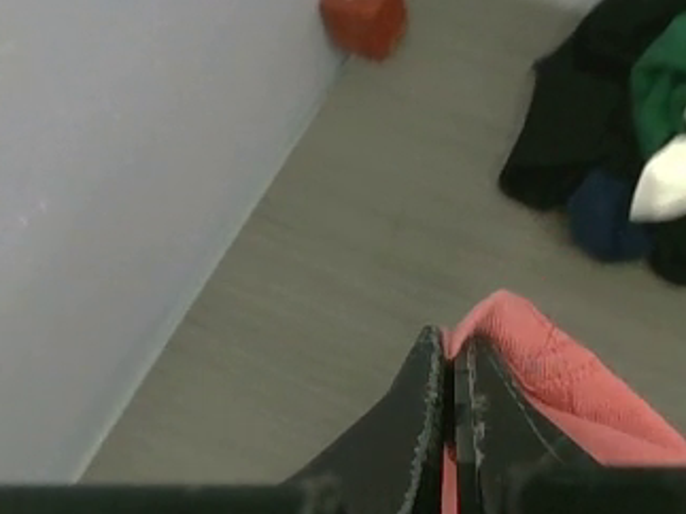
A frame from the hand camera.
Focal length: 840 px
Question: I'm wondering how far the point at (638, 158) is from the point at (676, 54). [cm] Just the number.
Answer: 8.1

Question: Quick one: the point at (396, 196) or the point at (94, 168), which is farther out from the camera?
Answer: point at (396, 196)

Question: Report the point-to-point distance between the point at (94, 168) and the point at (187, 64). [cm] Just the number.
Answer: 10.0

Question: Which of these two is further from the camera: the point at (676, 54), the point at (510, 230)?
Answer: point at (510, 230)

